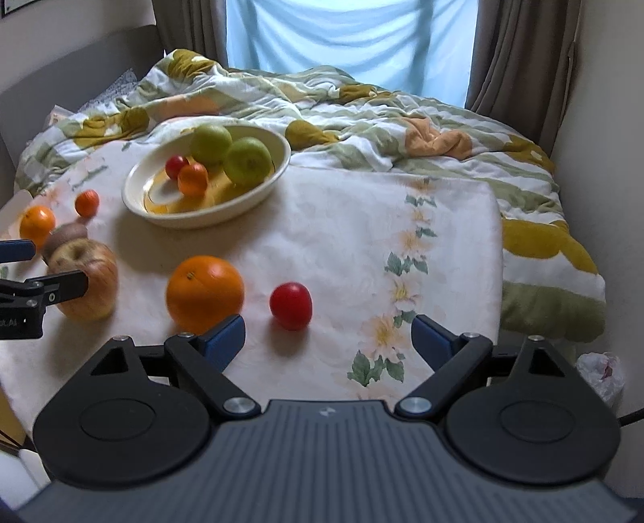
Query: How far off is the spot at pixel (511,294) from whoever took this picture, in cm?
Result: 37.1 centimetres
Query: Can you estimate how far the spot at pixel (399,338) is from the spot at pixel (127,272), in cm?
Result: 24.3 centimetres
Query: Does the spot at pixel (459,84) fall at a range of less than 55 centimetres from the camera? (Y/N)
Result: N
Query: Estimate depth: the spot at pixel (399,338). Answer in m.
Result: 0.202 metres
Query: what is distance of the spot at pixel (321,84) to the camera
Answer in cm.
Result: 103.9 centimetres
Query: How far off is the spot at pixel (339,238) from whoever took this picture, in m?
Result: 0.270 metres
